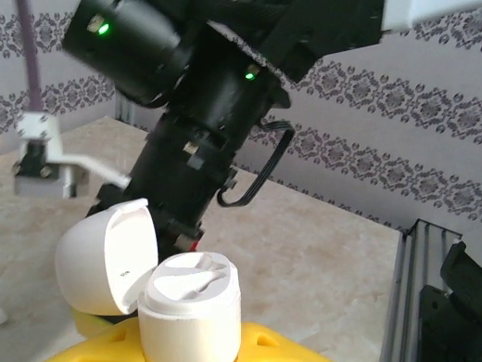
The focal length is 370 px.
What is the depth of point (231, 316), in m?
0.07
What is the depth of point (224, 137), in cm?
22.0
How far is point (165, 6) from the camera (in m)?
0.19
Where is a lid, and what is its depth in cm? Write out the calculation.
Location: (107, 254)
Edge pixels: (95, 213), (120, 313)
Size in pixels = sqrt((120 - 95)^2 + (313 - 213)^2) = 103 px
Actual size: about 2.1 cm
Depth = focal length * actual size / size in pixels = 370 * 2.1 / 103 = 7.5 cm
